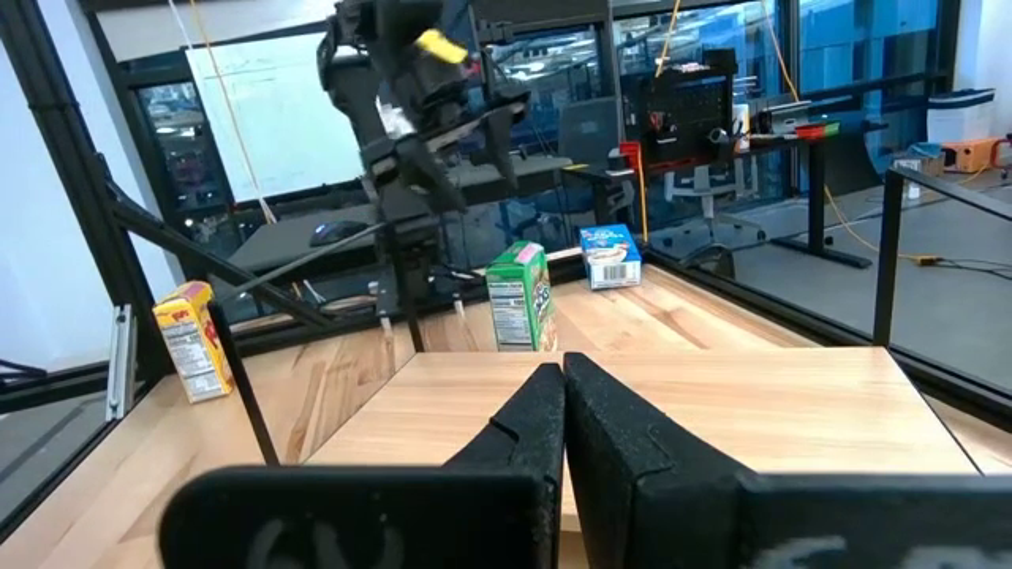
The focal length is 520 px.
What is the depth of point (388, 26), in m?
0.479
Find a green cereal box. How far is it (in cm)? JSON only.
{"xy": [517, 269], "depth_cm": 49.4}
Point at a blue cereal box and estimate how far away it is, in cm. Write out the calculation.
Position in the image: (612, 261)
Edge pixels: (584, 260), (637, 253)
Size in the image = √((637 - 584)² + (260 - 253)²) = 53 px
Physical size ≈ 7.4 cm
Depth = focal length × physical size / size in the image = 520 × 7.4 / 53 = 72.6 cm
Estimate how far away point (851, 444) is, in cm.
29.6
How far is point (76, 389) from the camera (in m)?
0.676
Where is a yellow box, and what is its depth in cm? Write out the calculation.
Position in the image: (187, 331)
Edge pixels: (179, 286), (207, 399)
Size in the image = √((207 - 179)² + (399 - 286)²) = 116 px
Physical size ≈ 13.3 cm
Depth = focal length × physical size / size in the image = 520 × 13.3 / 116 = 59.6 cm
